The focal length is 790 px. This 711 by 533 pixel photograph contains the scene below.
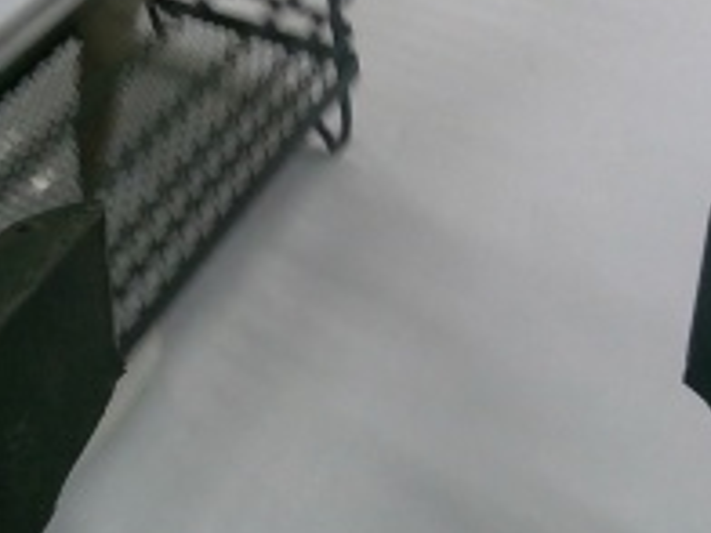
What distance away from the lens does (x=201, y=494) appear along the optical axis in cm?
16.2

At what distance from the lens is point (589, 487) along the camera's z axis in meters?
0.16

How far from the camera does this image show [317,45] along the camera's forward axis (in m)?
0.19

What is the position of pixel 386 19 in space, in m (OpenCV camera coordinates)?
(0.009, -0.076, 0.239)

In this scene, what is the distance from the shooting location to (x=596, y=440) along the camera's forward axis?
161 millimetres

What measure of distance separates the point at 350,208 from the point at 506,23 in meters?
0.08

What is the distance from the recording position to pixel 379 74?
22.6 cm

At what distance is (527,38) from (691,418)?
0.12 m

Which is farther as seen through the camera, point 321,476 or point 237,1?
point 237,1

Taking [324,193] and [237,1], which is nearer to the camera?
[324,193]

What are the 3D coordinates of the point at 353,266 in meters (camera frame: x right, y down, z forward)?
(-0.001, 0.000, 0.189)

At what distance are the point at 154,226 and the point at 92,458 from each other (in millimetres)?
55

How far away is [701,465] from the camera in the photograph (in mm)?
156

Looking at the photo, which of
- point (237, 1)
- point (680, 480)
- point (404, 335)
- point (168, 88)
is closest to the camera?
point (680, 480)

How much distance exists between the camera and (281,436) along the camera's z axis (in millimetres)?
167

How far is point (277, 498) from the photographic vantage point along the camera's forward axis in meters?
0.16

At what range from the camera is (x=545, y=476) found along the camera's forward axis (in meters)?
0.16

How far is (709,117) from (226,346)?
13.6cm

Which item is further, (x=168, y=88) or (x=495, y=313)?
(x=168, y=88)

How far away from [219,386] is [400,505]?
4.7 cm

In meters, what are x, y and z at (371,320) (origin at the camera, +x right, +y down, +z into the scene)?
(0.003, 0.012, 0.181)

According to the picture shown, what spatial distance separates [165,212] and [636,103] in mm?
127

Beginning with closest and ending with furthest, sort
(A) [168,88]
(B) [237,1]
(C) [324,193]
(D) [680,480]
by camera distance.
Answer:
(D) [680,480] < (C) [324,193] < (A) [168,88] < (B) [237,1]
